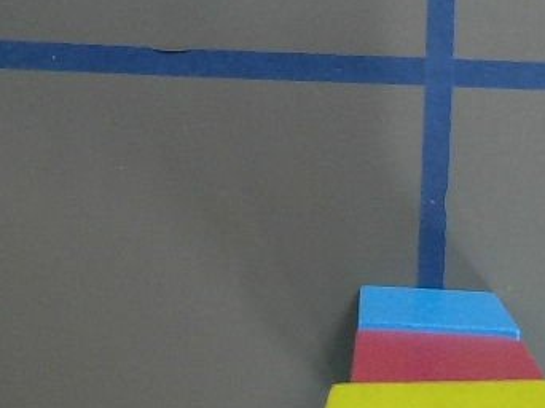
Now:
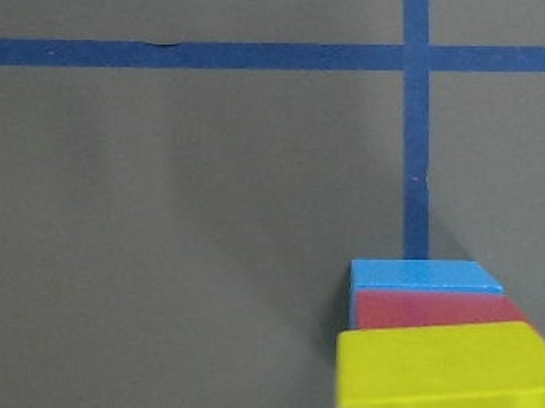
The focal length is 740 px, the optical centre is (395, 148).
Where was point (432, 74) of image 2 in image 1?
[456, 89]
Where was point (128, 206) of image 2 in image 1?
[129, 219]
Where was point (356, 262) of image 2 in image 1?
[365, 289]
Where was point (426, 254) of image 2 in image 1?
[440, 282]
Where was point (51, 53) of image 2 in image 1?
[54, 56]
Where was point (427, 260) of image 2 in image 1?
[441, 291]
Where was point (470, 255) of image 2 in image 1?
[488, 286]
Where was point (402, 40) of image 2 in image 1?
[424, 53]
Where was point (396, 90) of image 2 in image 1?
[415, 105]
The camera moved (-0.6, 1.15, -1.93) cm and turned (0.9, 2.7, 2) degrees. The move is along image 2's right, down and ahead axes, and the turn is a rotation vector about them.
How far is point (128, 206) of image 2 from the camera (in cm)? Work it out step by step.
Same point in image 1: (129, 219)
Lens distortion: small
Corrected for the turn = (129, 219) rotated by (-0.9, -2.7, -2) degrees = (91, 242)
Parallax in x = 91 - 128 = -37 px
Pixels from centre = 91 - 395 = -304 px
Depth = (focal length · move right - pixels from centre · move ahead) / parallax = (740 · (-0.6) - (-304) · (-1.93)) / (-37) = (-444 - 586.72) / (-37) = -1030.72 / (-37) = 27.9 cm
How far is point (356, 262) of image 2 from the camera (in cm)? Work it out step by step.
Same point in image 1: (365, 289)
Lens distortion: small
Corrected for the turn = (365, 289) rotated by (-0.9, -2.7, -2) degrees = (335, 303)
Parallax in y = 303 - 262 = 41 px
Pixels from centre = 303 - 148 = 155 px
Depth = (focal length · move down - pixels from centre · move ahead) / parallax = (740 · 1.15 - 155 · (-1.93)) / 41 = (851 - (-299.15)) / 41 = 1150.15 / 41 = 28.1 cm
